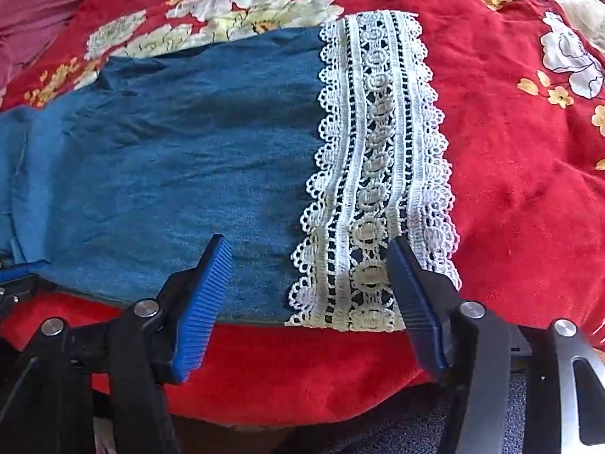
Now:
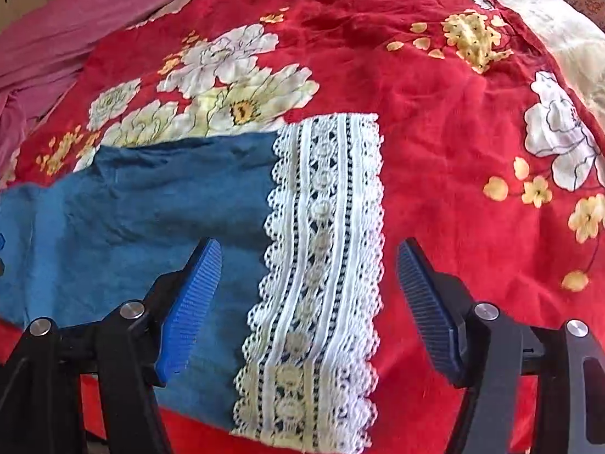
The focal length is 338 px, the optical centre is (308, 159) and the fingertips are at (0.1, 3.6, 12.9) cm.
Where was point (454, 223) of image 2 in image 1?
[499, 106]
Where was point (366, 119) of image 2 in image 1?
[408, 15]
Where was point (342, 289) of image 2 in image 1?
[411, 142]
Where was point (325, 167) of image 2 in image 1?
[377, 47]
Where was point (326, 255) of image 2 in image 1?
[389, 117]
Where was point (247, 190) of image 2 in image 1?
[294, 71]
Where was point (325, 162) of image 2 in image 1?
[376, 43]
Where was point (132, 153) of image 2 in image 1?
[147, 61]
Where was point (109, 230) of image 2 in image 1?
[122, 129]
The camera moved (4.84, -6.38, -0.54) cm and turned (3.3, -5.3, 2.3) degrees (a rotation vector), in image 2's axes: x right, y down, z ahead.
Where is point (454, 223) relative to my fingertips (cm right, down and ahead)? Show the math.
Match in image 1: (499, 106)
Lens distortion: too large to triangulate
Depth ≈ 17.6 cm
Right of the camera ≈ 8.3 cm
Down from the camera ≈ 3.7 cm
Offset = (right, down, depth) − fingertips = (8.3, 3.7, 17.6) − (0.1, 3.6, 12.9) = (8.2, 0.1, 4.7) cm
Between the fingers? no
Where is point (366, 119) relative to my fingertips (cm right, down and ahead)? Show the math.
Match in image 1: (408, 15)
Lens distortion: too large to triangulate
Depth ≈ 21.6 cm
Right of the camera = (x − centre x) × depth / focal length = (366 − 308) × 21.6 / 338 = 3.7 cm
Down from the camera = (y − centre y) × depth / focal length = (119 − 159) × 21.6 / 338 = -2.6 cm
Offset = (right, down, depth) − fingertips = (3.7, -2.6, 21.6) − (0.1, 3.6, 12.9) = (3.6, -6.2, 8.7) cm
Between the fingers? no
